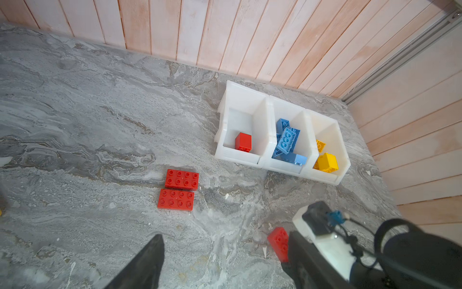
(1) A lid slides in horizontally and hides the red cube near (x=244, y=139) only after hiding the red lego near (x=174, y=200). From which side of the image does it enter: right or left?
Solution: Left
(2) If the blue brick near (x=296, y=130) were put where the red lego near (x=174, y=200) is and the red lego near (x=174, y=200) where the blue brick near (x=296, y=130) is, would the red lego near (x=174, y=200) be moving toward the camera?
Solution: No
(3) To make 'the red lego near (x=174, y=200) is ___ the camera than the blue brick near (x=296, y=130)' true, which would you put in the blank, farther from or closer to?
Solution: Closer to
